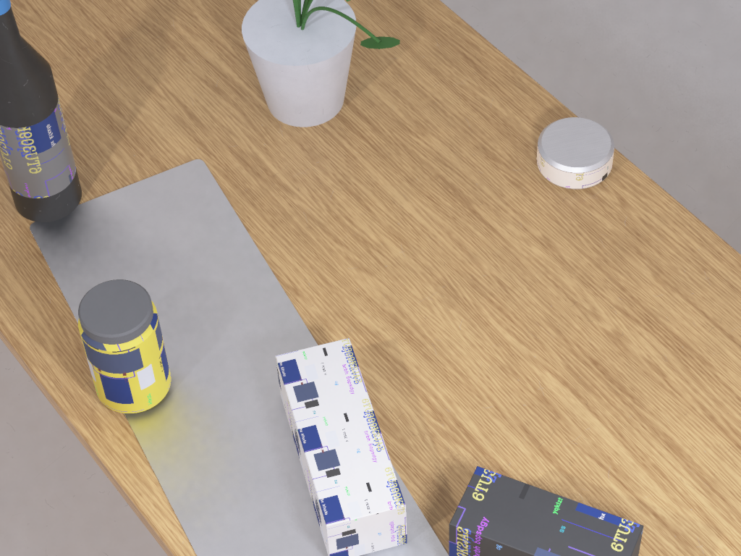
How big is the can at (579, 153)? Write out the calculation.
Real size ≈ 8.4 cm
Edges: (537, 153), (613, 153)
Size in pixels = 613 - 537 = 76 px
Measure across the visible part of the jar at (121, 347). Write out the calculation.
Real size ≈ 7.5 cm
Edges: (86, 356), (162, 337)
Size in pixels = sqrt((162 - 86)^2 + (356 - 337)^2) = 78 px
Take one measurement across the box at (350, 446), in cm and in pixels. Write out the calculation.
Real size ≈ 8.2 cm
Edges: (300, 461), (382, 437)
Size in pixels = sqrt((382 - 300)^2 + (461 - 437)^2) = 85 px
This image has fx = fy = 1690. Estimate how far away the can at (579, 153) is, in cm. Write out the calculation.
Distance from the camera = focal length * real size / size in pixels = 1690 * 8.4 / 76 = 186.8 cm
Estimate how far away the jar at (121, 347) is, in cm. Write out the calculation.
Distance from the camera = focal length * real size / size in pixels = 1690 * 7.5 / 78 = 162.5 cm
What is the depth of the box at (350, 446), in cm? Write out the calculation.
Distance from the camera = focal length * real size / size in pixels = 1690 * 8.2 / 85 = 163.0 cm
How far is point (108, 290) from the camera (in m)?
1.638
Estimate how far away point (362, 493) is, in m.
1.556
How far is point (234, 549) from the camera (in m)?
1.603
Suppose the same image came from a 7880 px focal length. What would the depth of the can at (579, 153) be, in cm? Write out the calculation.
Distance from the camera = focal length * real size / size in pixels = 7880 * 8.4 / 76 = 870.9 cm
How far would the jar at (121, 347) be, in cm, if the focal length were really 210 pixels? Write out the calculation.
Distance from the camera = focal length * real size / size in pixels = 210 * 7.5 / 78 = 20.2 cm
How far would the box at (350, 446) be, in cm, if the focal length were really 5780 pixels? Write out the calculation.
Distance from the camera = focal length * real size / size in pixels = 5780 * 8.2 / 85 = 557.6 cm
